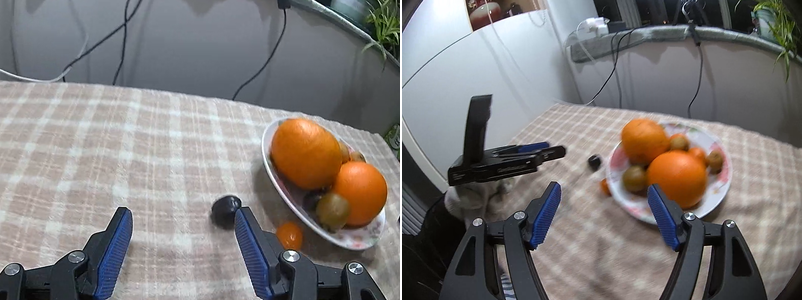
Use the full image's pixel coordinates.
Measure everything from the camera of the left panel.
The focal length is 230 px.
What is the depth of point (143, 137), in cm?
22.8
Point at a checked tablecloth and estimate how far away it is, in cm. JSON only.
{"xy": [58, 165], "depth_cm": 18.0}
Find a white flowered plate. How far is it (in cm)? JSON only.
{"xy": [361, 241], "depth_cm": 15.4}
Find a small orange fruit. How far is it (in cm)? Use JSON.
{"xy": [289, 235], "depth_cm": 16.2}
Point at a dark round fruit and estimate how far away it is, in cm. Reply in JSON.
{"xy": [225, 207], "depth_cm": 17.0}
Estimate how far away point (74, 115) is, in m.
0.227
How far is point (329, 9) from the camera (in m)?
0.341
